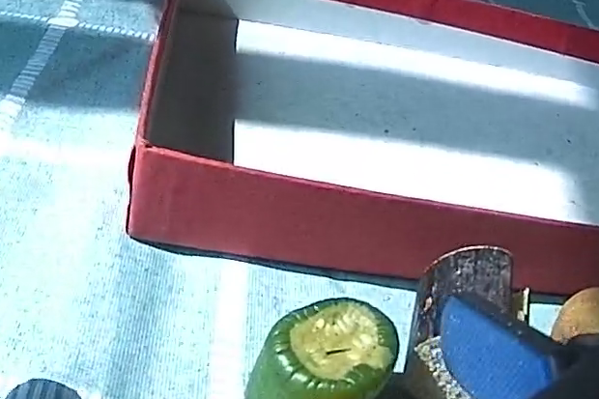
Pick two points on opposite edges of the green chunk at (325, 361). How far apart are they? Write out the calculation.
Physical size ~ 3.9 cm
Edge pixels: (246, 391), (397, 336)
Size in the image = sqrt((397 - 246)**2 + (391 - 336)**2) = 161 px
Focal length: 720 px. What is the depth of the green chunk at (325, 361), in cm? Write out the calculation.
Distance = focal length * physical size / size in the image = 720 * 3.9 / 161 = 17.4 cm
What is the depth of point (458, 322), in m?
0.126
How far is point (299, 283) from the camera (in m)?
0.219
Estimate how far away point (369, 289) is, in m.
0.221
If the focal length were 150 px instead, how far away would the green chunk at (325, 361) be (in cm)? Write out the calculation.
Distance = focal length * physical size / size in the image = 150 * 3.9 / 161 = 3.6 cm
